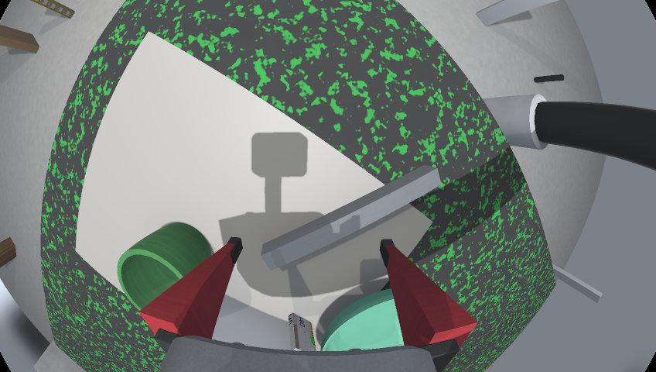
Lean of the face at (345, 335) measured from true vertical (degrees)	89
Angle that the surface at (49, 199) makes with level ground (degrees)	0
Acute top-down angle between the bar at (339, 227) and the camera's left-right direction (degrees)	24
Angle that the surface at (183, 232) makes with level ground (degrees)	82
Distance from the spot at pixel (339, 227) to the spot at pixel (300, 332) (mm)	134
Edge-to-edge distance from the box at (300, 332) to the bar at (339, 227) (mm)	81
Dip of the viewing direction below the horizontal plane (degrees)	74
